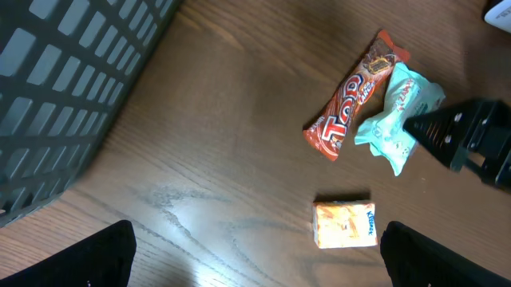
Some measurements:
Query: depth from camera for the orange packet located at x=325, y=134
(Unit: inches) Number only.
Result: 12.3
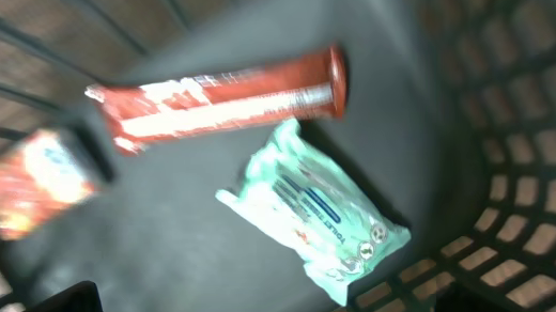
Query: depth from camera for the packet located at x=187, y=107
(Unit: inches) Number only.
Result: 9.8
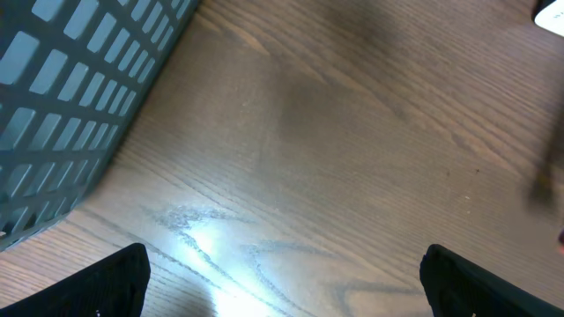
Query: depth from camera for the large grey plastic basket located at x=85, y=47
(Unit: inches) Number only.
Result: 6.9
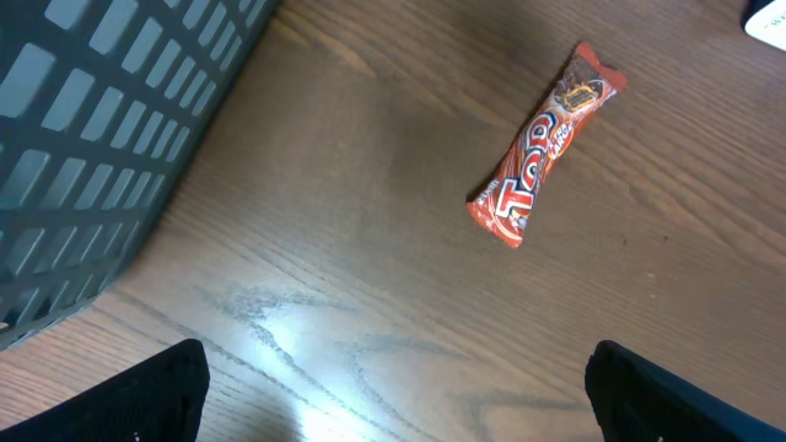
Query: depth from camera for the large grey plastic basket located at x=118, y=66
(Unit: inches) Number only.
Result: 6.9
